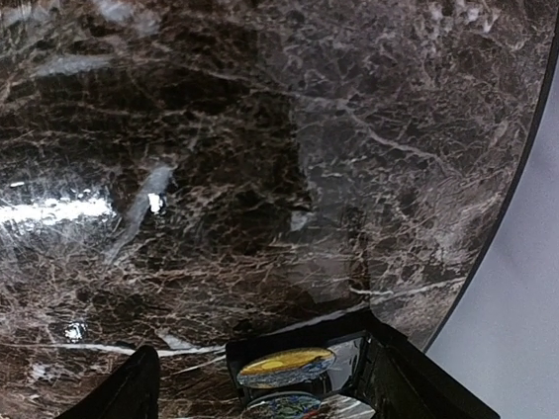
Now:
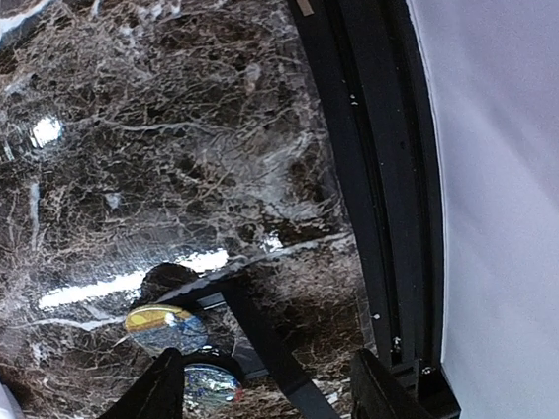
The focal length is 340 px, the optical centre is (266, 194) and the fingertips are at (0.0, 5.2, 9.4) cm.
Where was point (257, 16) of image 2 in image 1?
[528, 78]
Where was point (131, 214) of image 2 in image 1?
[311, 241]
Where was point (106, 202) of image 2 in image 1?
[287, 221]
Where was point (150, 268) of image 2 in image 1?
[293, 300]
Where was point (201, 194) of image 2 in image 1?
[400, 231]
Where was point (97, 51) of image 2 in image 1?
[391, 14]
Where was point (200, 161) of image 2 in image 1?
[420, 199]
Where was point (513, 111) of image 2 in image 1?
out of view
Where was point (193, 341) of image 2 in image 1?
[308, 375]
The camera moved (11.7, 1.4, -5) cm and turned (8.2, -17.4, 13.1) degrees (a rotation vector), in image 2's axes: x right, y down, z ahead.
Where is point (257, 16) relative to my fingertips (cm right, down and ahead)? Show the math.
Same point in image 1: (528, 78)
Lens distortion: too large to triangulate
Depth by eye: about 12.1 cm
Right of the camera: about -0.4 cm
Down from the camera: about -7.0 cm
Offset = (right, down, depth) - fingertips = (-0.4, -7.0, 12.1) - (0.0, 5.2, 9.4) = (-0.4, -12.2, 2.7) cm
If I closed now, would that point be between the fingertips? no
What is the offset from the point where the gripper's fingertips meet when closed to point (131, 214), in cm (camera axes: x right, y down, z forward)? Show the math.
Same point in image 1: (311, 241)
Lens distortion: small
Without the rotation = (311, 241) rotated by (-8.2, 17.4, -13.1) degrees = (444, 273)
Parallax in x = 444 - 131 = 313 px
Pixels from centre = 444 - 266 = 178 px
Depth = (focal length * move right - pixels from centre * move ahead) / parallax = (340 * 11.7 - 178 * (-5)) / 313 = (3978 - (-890)) / 313 = 4868 / 313 = 15.6 cm
Right of the camera: about -6.6 cm
Down from the camera: about 1.0 cm
Offset = (right, down, depth) - fingertips = (-6.6, 1.0, 15.6) - (0.0, 5.2, 9.4) = (-6.6, -4.2, 6.2) cm
If I closed now, would that point be between the fingertips? no
